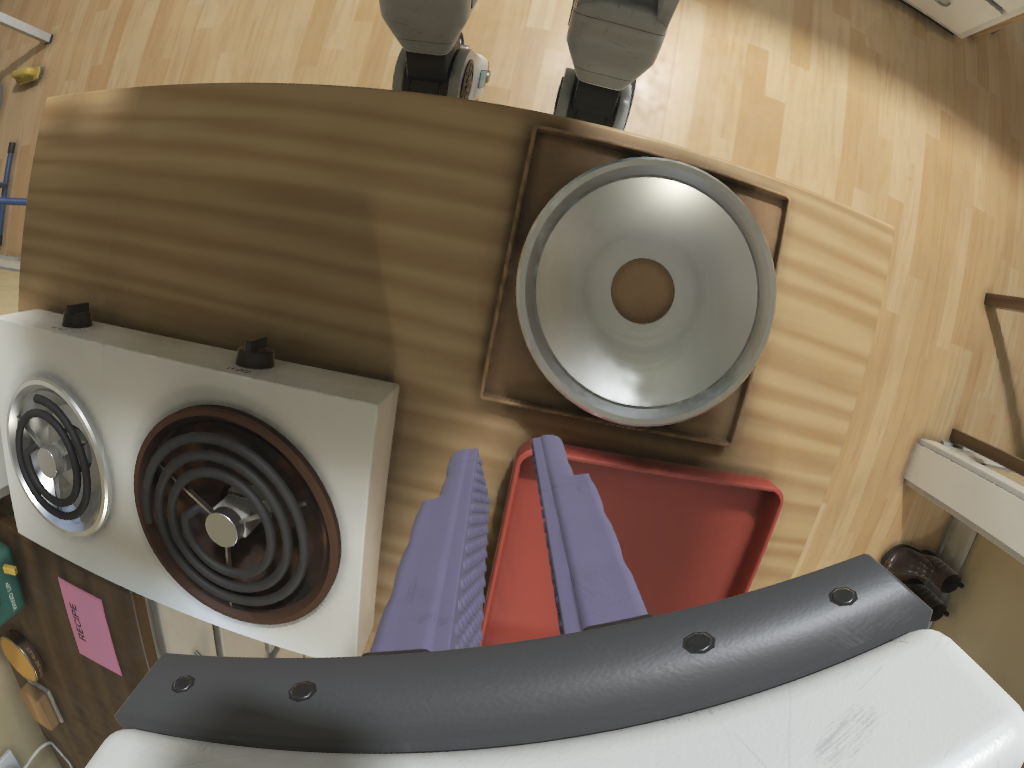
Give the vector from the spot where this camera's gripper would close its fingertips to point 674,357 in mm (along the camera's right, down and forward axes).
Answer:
(123, -54, 176)

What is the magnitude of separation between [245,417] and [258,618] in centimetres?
17.7

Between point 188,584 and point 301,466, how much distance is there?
0.588 ft

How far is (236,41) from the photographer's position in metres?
1.086

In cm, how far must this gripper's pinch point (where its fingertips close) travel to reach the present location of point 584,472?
22.0

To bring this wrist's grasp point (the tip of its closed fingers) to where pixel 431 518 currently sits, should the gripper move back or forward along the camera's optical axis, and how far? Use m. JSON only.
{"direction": "back", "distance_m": 0.061}

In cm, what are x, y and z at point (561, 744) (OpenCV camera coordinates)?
(0.6, 4.2, 5.1)

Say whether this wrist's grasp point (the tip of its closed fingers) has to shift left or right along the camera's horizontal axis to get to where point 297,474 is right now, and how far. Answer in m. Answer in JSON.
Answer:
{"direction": "left", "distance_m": 0.151}

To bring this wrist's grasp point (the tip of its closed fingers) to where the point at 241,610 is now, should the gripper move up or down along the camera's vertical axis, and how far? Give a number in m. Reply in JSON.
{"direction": "down", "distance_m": 0.157}

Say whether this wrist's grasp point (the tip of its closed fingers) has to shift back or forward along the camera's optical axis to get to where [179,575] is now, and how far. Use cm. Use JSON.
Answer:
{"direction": "forward", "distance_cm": 15.9}

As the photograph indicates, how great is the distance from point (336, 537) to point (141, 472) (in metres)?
0.177

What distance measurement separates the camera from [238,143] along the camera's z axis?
0.362 metres

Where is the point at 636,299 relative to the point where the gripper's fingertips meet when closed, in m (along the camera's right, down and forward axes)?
(0.095, -0.098, 0.178)

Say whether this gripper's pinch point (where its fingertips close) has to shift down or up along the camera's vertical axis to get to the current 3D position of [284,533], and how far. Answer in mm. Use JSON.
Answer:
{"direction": "down", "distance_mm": 73}

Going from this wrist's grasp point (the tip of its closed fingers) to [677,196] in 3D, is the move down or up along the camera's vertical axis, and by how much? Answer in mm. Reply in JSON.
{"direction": "up", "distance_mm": 167}

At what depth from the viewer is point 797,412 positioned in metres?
0.404

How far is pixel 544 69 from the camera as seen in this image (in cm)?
111.2

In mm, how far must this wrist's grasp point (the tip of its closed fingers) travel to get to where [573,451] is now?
195

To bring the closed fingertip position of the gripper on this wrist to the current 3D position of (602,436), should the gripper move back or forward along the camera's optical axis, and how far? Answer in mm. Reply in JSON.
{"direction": "forward", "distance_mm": 206}

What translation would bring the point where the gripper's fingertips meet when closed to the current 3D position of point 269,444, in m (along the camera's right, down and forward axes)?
(-0.171, 0.008, 0.135)
